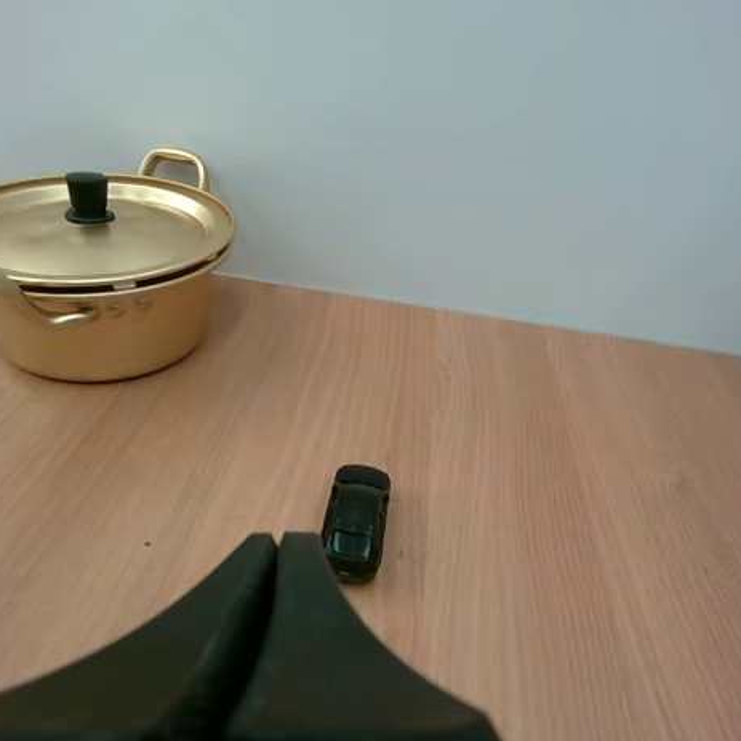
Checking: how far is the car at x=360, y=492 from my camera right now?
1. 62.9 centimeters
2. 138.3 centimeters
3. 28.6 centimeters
3.
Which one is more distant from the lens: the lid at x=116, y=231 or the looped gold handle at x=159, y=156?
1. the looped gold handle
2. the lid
1.
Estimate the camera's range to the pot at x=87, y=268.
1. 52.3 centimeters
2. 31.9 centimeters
2.
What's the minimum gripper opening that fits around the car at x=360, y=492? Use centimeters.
2.7 centimeters.
